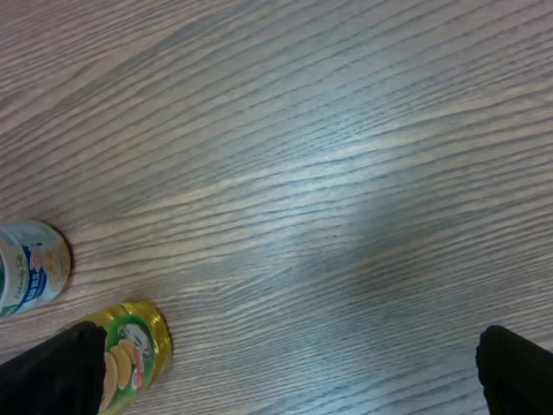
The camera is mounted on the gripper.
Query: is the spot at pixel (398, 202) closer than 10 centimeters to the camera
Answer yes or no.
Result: no
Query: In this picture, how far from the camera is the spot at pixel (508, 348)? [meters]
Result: 0.079 meters, roughly.
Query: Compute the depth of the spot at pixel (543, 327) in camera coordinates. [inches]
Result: About 9.2 inches from the camera.
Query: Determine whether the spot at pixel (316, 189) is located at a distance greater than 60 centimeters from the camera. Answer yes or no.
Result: no
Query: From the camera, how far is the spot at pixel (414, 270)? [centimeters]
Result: I'd estimate 24.9 centimeters.
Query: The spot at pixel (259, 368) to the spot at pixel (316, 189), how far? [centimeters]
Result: Somewhere around 13.5 centimeters.
